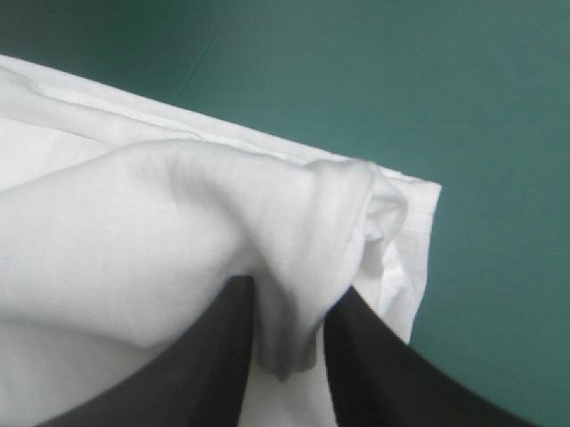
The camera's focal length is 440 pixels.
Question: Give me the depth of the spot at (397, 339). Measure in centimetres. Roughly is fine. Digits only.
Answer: 9

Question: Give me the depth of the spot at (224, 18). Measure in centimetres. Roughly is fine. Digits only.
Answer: 18

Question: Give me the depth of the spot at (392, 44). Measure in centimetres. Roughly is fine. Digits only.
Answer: 18

